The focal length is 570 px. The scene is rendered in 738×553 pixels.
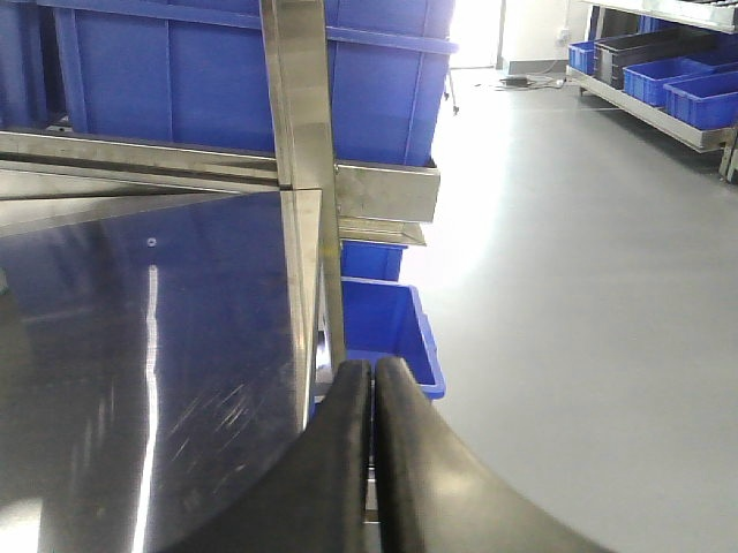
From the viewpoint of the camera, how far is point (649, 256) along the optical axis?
84.54 inches

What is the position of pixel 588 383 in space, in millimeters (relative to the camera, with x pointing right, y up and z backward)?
(592, -333, -1532)

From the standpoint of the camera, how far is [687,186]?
2.761 metres

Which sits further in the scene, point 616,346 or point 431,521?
point 616,346

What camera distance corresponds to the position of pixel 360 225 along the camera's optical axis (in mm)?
771

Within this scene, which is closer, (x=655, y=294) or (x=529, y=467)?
(x=529, y=467)

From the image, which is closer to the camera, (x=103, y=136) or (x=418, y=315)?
(x=103, y=136)

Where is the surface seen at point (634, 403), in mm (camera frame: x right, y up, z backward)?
(678, -369, -1456)

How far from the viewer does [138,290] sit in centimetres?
45.7

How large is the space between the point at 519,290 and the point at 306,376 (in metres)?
1.690

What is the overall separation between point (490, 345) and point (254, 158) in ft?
3.865

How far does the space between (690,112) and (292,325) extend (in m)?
3.040

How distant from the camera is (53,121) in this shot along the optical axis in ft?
2.445

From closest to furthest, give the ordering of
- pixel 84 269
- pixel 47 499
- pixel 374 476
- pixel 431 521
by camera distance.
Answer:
pixel 431 521 < pixel 374 476 < pixel 47 499 < pixel 84 269

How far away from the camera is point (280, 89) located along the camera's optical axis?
60.8cm

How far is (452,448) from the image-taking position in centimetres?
8.2

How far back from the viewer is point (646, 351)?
1639 mm

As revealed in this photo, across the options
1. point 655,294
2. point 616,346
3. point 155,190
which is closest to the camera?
point 155,190

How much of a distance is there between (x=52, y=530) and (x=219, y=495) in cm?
7.5

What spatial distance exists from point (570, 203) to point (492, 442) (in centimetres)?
158.0

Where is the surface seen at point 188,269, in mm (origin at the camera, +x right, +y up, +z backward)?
(-152, -9, -488)

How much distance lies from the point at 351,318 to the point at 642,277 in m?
1.219

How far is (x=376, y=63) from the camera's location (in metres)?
0.692
